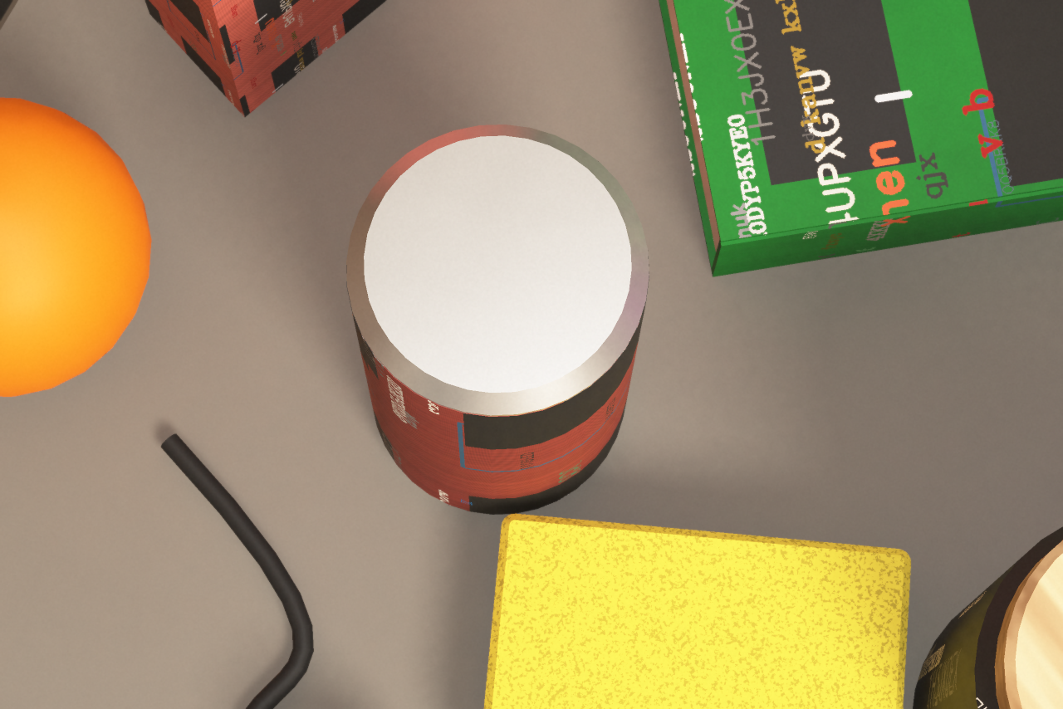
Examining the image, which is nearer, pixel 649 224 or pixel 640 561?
pixel 640 561

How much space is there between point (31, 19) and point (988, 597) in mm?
305

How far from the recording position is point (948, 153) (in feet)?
2.191

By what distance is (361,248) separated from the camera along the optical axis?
56.4 cm

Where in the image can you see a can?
(497, 314)

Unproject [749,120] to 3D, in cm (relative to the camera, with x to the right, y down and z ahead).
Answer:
(5.6, -6.0, 66.9)

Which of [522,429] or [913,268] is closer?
[522,429]

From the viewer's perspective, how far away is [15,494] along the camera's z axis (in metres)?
0.674

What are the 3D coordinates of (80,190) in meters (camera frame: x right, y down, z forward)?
(-0.109, -0.040, 0.629)

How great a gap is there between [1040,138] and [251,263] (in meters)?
0.208

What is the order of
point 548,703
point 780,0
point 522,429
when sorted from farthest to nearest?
point 780,0
point 548,703
point 522,429

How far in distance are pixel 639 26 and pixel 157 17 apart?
0.426 feet

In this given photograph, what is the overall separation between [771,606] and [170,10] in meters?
0.217

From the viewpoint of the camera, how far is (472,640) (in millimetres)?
665

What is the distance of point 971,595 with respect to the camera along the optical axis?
669 mm

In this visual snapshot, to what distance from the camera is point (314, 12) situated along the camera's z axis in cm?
67.5

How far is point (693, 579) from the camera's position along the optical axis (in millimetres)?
644

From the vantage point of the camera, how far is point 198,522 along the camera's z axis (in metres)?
0.672
